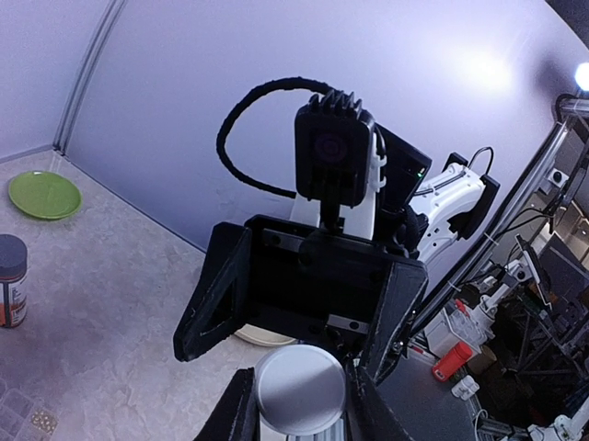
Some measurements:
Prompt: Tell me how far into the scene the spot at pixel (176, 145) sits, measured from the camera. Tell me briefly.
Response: Seen from the camera, the spot at pixel (176, 145) lies at a depth of 0.677 m.

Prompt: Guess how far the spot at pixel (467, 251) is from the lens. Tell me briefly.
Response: From where the picture was taken, the spot at pixel (467, 251) is about 0.702 m away.

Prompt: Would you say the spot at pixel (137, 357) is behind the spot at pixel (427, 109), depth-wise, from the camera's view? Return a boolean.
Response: False

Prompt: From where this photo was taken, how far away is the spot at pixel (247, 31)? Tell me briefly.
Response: In camera coordinates, the spot at pixel (247, 31) has a depth of 0.584 m.

